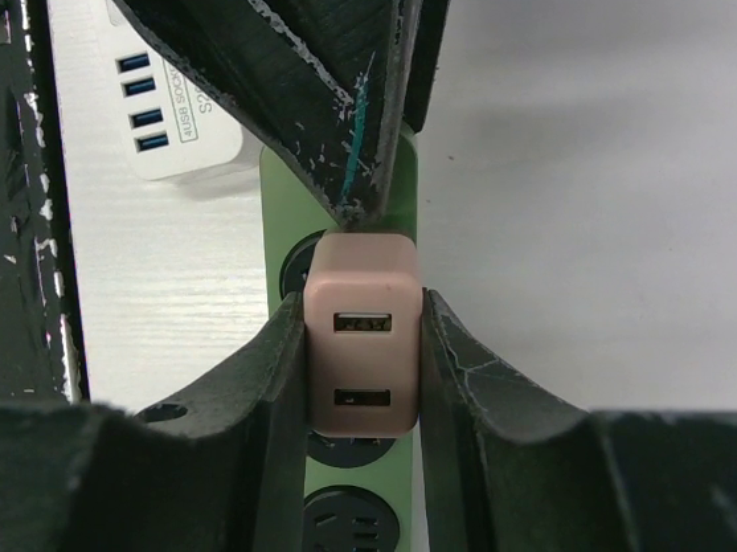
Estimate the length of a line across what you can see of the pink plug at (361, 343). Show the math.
Actual size ≈ 4.8 cm
Edge pixels: (359, 437), (364, 233)
Size in pixels = √((364 − 359)² + (437 − 233)²) = 204 px
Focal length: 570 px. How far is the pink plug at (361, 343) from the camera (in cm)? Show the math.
Distance from the camera = focal length × actual size ÷ size in pixels = 570 × 4.8 ÷ 204 = 13.4 cm
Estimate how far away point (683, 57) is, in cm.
23.2
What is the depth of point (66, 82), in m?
0.25
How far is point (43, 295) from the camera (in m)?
0.26
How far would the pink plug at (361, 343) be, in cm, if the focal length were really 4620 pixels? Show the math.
Distance from the camera = focal length × actual size ÷ size in pixels = 4620 × 4.8 ÷ 204 = 108.7 cm
